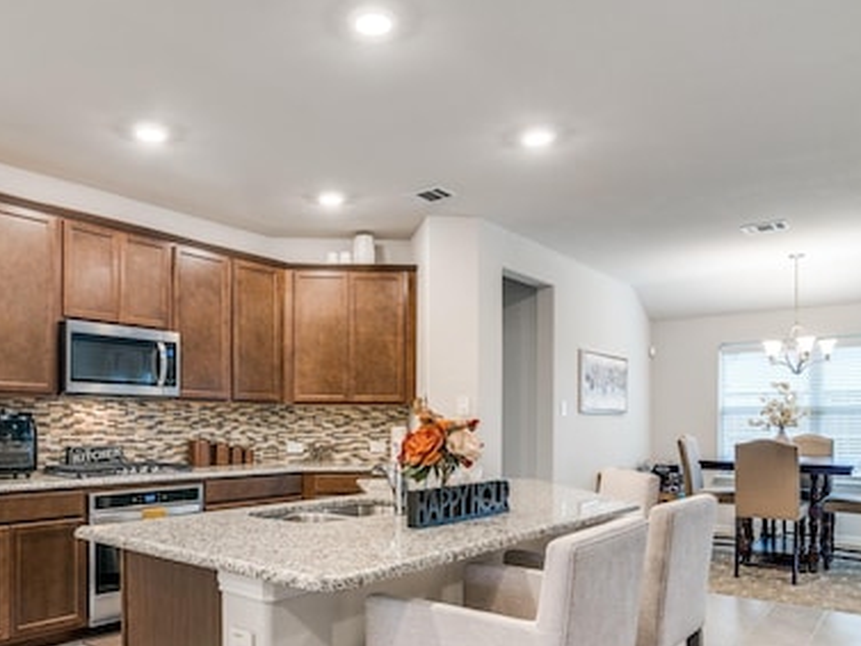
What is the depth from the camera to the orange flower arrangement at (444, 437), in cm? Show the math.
Opposite edges: (398, 444), (481, 444)
Actual size across the view ≈ 23.7 cm
Size in the image = 481 − 398 = 83 px
Focal length ≈ 710 px
Depth = focal length × actual size ÷ size in the image = 710 × 23.7 ÷ 83 = 202.7 cm
